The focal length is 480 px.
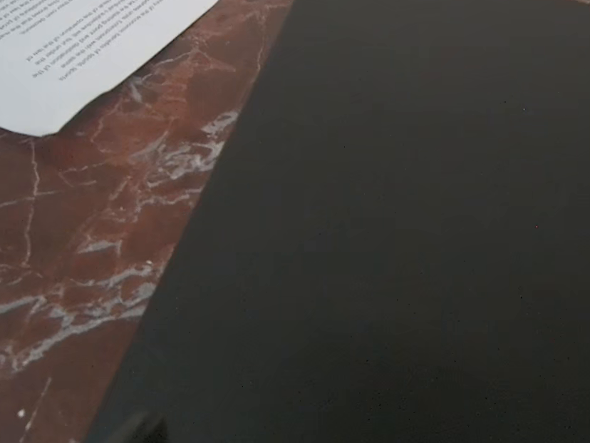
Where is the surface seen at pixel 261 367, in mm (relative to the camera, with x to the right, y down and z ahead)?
(-9, 44, 173)

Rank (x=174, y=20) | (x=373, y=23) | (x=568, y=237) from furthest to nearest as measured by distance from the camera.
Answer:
1. (x=174, y=20)
2. (x=373, y=23)
3. (x=568, y=237)

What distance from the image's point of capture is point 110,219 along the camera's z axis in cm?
22.9

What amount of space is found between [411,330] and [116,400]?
0.313 feet

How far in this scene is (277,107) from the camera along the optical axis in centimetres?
22.9

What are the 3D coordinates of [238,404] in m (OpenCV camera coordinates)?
(-0.016, 0.053, 0.168)

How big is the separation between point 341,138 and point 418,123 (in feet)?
0.127

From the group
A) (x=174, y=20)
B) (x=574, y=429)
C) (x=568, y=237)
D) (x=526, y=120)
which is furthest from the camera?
(x=174, y=20)

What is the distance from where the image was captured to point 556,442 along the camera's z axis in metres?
0.155

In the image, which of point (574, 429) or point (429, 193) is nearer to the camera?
point (574, 429)

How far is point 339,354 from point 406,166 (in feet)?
0.269

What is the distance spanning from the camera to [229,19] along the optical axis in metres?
0.295

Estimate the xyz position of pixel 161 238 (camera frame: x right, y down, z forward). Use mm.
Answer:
(-53, 5, 222)

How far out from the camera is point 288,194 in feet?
0.671

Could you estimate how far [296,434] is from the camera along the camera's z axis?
163 millimetres

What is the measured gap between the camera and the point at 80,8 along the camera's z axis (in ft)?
1.001

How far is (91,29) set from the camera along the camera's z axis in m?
0.294

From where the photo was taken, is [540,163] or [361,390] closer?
[361,390]

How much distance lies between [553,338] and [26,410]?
0.604ft

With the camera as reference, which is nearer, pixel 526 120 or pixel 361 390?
pixel 361 390

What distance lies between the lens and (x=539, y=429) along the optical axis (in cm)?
15.7

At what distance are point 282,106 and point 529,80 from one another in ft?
0.436
